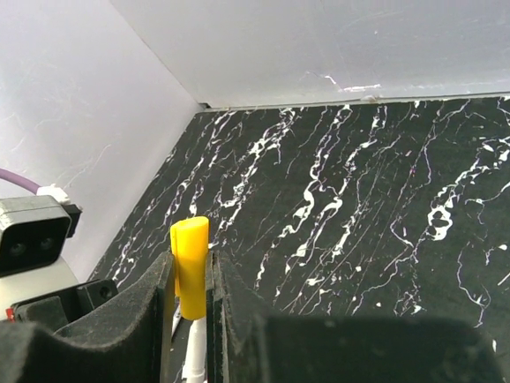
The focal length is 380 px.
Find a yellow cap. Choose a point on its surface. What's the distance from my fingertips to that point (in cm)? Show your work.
Where the fingertips would meet: at (191, 260), depth: about 14.9 cm
Yellow cap: at (190, 229), depth: about 13.8 cm
Forward = object depth - fingertip depth = 13.8 - 14.9 = -1.1 cm
Right of the fingertips: about 0.0 cm
Down from the fingertips: about -1.2 cm
Total distance = sqrt(forward^2 + right^2 + down^2) = sqrt((-1.1)^2 + 0.0^2 + (-1.2)^2) = 1.6 cm
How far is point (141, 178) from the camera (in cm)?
82.6
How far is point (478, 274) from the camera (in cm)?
35.7
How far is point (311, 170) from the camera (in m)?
0.558
